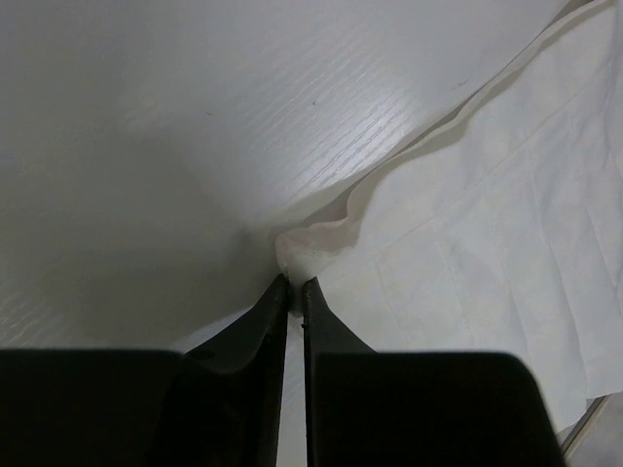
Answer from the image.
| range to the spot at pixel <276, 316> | 10.2 centimeters |
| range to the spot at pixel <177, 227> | 12.0 centimeters |
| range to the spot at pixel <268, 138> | 12.6 centimeters |
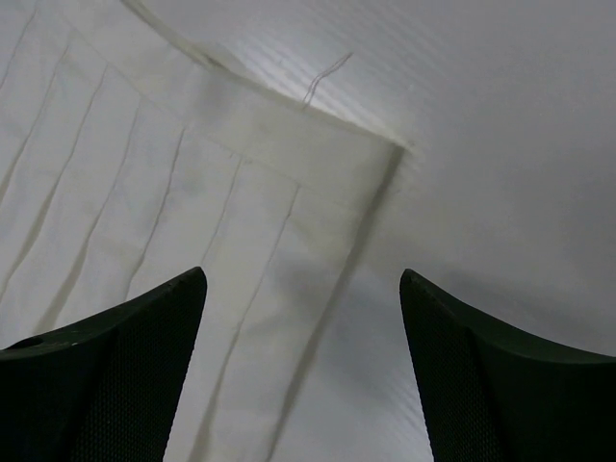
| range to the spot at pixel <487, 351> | 7.2 centimeters |
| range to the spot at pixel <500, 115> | 15.7 centimeters |
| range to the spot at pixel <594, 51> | 14.3 centimeters |
